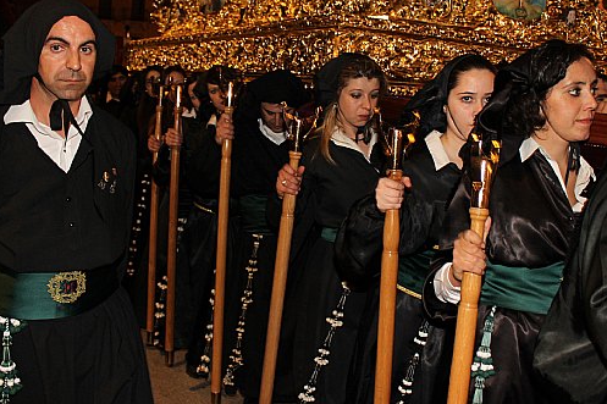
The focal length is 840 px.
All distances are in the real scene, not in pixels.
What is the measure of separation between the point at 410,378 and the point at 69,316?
141 centimetres

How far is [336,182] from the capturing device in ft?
15.2

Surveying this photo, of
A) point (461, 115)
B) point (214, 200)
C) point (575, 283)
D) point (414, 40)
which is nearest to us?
point (575, 283)

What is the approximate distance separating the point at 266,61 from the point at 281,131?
0.60m

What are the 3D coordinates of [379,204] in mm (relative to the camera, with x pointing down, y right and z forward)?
(9, 296, 3279)

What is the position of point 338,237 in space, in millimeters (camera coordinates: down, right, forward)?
(160, 160, 3802)

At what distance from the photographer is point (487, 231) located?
2813 millimetres

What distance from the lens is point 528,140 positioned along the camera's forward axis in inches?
125

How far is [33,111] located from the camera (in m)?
3.22

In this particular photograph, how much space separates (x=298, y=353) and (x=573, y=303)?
279 centimetres

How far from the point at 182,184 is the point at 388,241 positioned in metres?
3.65

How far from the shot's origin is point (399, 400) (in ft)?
11.7

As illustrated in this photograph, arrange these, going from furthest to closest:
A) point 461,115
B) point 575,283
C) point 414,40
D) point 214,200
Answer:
1. point 214,200
2. point 414,40
3. point 461,115
4. point 575,283

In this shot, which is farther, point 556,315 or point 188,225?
point 188,225

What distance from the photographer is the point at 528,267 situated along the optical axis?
9.93 ft

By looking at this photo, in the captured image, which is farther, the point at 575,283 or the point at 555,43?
the point at 555,43

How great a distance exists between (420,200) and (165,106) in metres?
4.01

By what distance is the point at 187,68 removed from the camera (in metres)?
7.88

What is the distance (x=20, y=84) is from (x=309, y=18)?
2570mm

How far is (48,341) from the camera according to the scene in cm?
314

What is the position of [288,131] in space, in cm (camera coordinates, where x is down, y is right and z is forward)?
(-38, -8, 447)

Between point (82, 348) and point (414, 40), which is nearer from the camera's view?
point (82, 348)

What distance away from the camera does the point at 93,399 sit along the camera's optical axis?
10.6ft
